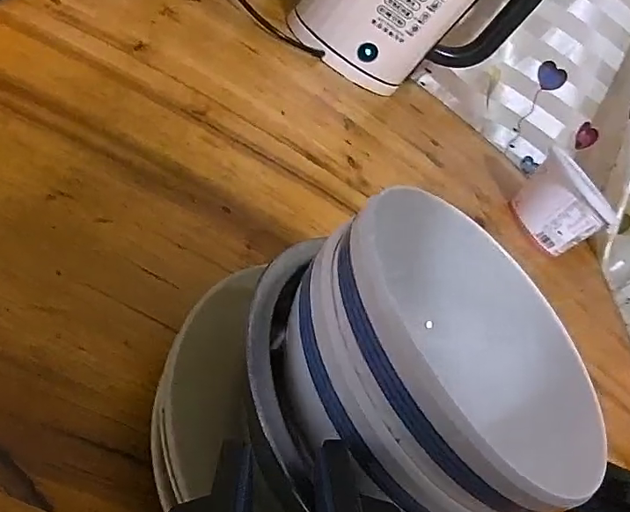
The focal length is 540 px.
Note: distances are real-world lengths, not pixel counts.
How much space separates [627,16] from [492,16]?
260 mm

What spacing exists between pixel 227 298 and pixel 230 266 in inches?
2.86

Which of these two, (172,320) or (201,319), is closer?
(201,319)

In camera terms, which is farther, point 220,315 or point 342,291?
point 220,315

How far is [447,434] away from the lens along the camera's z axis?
0.109 m

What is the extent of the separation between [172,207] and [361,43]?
344 millimetres

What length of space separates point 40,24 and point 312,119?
0.217 m

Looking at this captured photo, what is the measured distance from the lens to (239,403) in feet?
0.530

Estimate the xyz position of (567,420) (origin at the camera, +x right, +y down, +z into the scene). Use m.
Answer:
(0.084, 0.052, 0.159)

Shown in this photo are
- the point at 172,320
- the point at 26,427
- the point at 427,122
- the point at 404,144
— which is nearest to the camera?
the point at 26,427

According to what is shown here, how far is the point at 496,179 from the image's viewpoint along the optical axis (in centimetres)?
64.7

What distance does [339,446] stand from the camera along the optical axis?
112 millimetres

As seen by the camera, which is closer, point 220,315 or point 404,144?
point 220,315

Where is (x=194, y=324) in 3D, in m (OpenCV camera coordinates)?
(-0.038, 0.021, 0.168)

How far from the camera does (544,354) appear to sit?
0.600 feet

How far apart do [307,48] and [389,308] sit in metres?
0.456

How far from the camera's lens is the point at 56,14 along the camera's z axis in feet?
1.005

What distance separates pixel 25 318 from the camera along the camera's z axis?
172 millimetres

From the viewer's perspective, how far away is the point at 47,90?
0.255m

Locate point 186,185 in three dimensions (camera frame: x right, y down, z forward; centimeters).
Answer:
(-6.6, -3.7, 27.3)

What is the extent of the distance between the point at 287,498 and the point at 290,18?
1.749 feet

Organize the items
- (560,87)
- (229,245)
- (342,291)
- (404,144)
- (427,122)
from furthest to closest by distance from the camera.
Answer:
(560,87), (427,122), (404,144), (229,245), (342,291)

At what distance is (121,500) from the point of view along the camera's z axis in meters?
0.153
